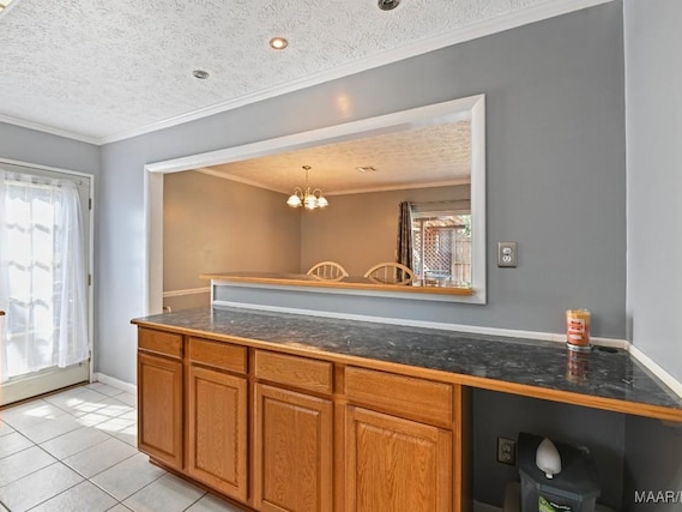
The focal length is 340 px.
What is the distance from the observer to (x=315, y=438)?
146 cm

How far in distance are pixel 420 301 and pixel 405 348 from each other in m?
0.45

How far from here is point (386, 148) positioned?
3611mm

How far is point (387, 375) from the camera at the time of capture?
1316 mm

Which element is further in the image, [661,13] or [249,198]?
[249,198]

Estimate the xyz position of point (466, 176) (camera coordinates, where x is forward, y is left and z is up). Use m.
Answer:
(5.02, -1.82, 1.15)

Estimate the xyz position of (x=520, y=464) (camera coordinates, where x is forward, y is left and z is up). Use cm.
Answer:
(138, -71, -83)

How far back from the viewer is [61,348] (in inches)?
123

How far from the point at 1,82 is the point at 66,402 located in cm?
260

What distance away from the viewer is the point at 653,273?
121 centimetres

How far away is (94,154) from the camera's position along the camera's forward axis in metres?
3.40

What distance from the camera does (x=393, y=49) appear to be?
191 cm

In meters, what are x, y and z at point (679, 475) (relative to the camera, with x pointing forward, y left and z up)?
(1.03, -0.98, -0.63)

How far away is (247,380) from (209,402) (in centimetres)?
30

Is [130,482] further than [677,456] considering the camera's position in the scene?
Yes

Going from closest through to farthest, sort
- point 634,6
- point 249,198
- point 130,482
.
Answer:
1. point 634,6
2. point 130,482
3. point 249,198

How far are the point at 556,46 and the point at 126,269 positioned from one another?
11.9ft

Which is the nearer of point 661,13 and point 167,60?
point 661,13

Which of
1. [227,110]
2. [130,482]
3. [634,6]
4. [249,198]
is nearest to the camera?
[634,6]

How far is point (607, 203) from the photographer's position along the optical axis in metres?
1.53

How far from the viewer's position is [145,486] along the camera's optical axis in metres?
1.90

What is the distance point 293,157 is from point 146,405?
9.39ft

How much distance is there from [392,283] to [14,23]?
243cm
